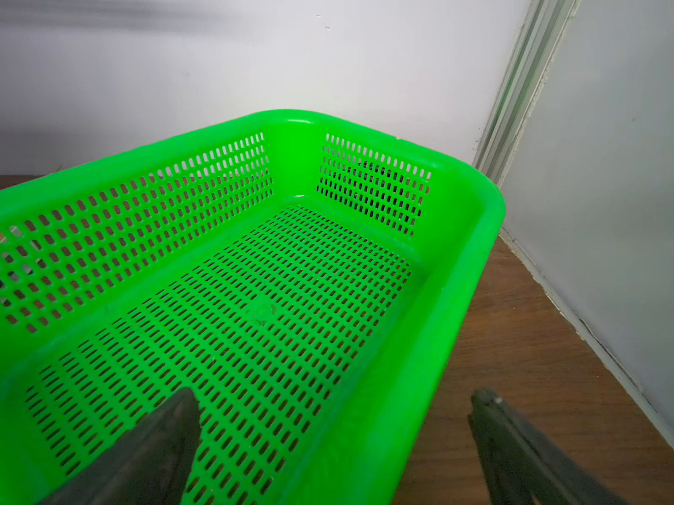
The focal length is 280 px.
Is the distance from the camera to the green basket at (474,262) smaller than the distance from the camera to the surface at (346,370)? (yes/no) yes
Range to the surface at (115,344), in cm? 20.8 cm
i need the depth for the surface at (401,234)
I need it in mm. 301 mm
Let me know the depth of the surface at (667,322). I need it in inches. 10.1 in
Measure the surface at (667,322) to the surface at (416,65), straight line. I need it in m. 0.363 m
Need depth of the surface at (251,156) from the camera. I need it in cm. 29.4 cm
